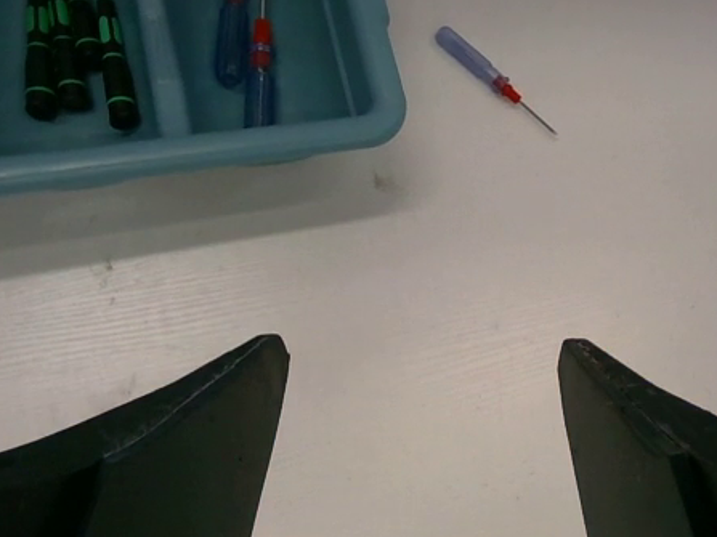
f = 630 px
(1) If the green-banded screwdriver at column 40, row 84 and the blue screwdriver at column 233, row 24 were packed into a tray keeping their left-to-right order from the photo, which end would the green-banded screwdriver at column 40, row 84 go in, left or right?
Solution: left
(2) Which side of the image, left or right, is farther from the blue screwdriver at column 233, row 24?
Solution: right
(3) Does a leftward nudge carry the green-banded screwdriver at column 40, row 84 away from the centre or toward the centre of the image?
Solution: away from the centre
